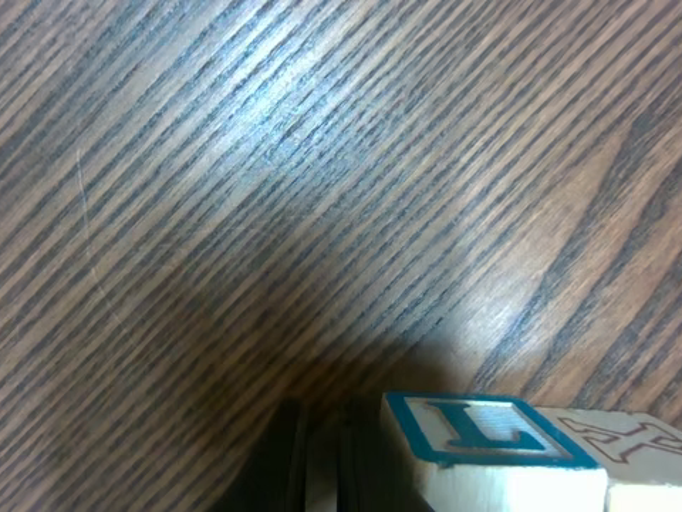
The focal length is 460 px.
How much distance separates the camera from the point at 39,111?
3.47 inches

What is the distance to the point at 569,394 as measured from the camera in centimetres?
10.1

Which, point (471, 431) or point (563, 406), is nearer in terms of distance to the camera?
point (471, 431)

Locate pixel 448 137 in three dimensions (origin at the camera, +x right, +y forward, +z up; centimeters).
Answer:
(2.2, 9.5, 2.4)

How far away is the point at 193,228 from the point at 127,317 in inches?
0.91

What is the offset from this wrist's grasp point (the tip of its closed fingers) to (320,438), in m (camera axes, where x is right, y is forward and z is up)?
(0.002, 0.003, -0.005)

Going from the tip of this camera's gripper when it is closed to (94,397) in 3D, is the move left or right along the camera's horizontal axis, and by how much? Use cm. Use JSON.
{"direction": "left", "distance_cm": 4.5}

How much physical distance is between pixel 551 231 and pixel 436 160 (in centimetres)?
2.8

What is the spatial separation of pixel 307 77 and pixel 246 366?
6.0 cm

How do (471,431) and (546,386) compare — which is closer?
(471,431)

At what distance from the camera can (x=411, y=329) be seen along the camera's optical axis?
0.097 meters

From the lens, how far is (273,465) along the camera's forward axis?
66 mm

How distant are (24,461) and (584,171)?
0.432 ft

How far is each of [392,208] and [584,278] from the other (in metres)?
0.043

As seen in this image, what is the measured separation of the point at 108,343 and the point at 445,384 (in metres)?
0.071

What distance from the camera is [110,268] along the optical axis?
0.091m

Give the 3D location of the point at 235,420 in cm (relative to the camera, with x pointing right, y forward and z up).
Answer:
(-2.2, 9.6, -3.4)

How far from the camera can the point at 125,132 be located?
0.090m

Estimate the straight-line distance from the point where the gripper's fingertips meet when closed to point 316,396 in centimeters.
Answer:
0.5

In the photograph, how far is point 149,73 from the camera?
3.52 inches

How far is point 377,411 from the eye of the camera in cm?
9.8

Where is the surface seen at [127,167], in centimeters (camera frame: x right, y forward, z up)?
(-4.3, 9.0, 1.8)

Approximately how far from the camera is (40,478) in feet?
0.305
